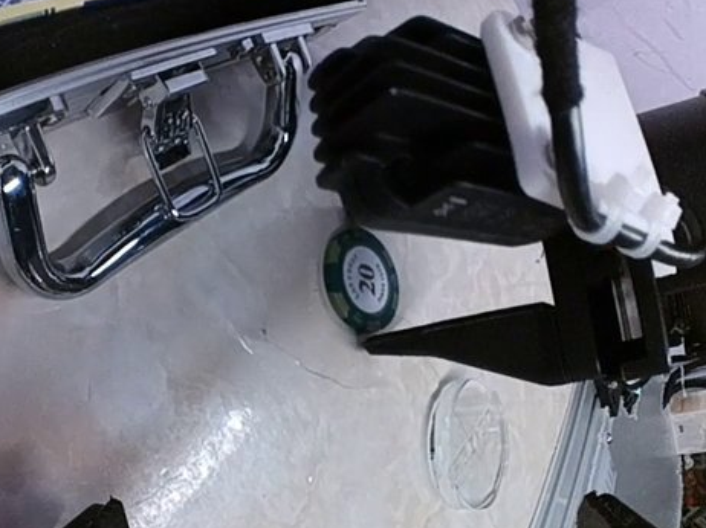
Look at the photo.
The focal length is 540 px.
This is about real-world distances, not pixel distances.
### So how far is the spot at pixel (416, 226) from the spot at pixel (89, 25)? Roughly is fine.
9 cm

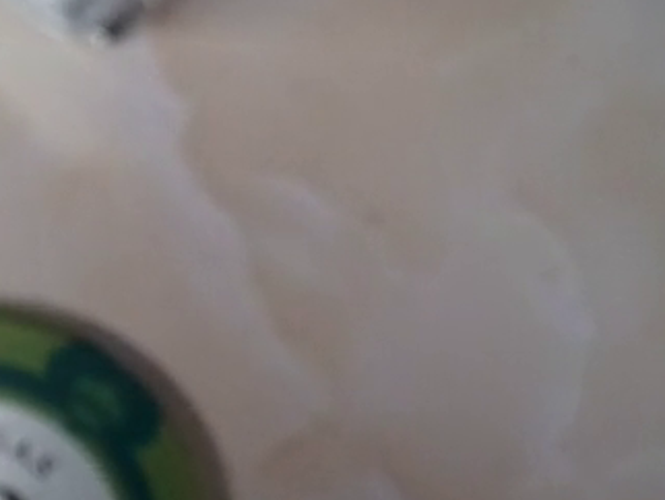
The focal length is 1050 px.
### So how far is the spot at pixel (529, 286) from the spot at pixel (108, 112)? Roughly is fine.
4 cm

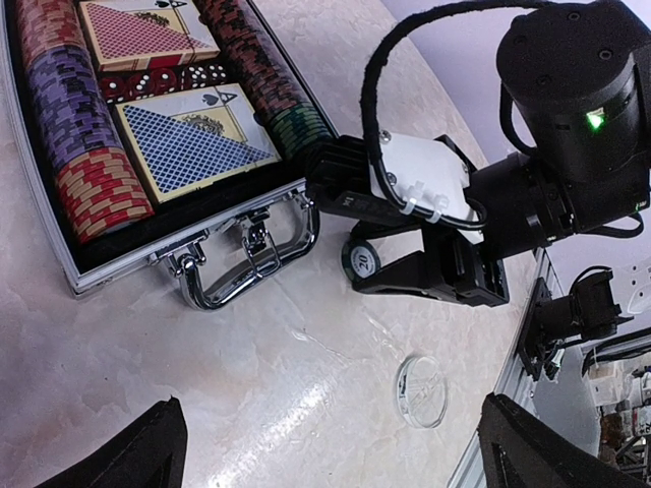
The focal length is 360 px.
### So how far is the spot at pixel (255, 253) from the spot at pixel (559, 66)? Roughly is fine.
18 cm

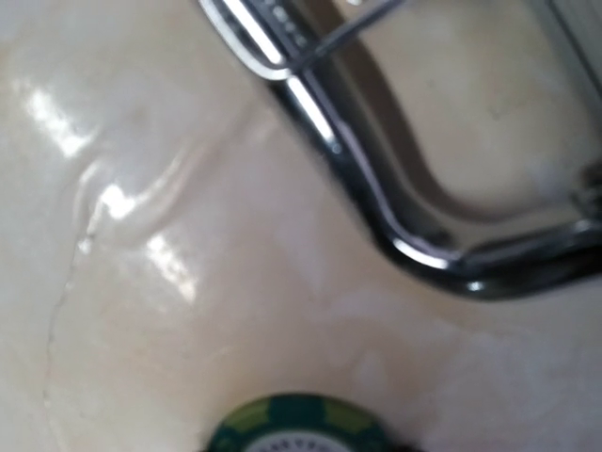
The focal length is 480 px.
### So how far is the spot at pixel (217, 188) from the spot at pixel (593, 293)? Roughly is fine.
7 cm

